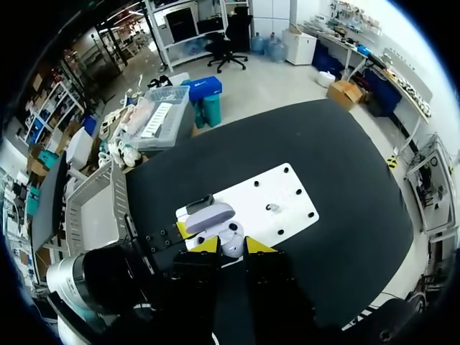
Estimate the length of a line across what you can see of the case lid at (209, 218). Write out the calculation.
Real size ≈ 2.0 cm
Edges: (203, 207), (213, 226)
Size in pixels = √((213 − 203)² + (226 − 207)²) = 21 px
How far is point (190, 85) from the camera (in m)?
1.08
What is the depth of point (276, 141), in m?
0.40
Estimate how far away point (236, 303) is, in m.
0.25
